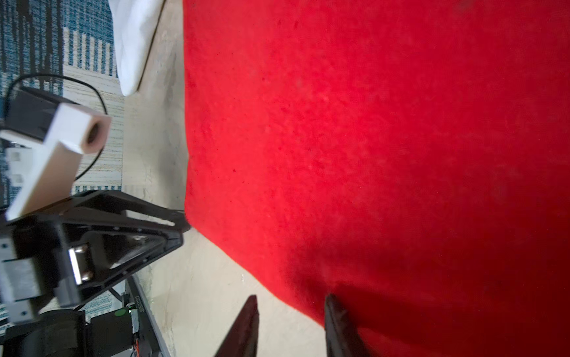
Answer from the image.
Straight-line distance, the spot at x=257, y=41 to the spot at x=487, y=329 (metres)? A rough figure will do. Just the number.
0.14
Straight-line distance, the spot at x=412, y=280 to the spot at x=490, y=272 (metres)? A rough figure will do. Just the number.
0.02
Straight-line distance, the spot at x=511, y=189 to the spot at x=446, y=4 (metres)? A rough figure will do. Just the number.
0.05
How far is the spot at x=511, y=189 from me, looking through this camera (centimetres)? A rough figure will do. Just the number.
5
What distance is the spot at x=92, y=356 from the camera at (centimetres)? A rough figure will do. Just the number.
33
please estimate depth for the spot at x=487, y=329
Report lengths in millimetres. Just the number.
61
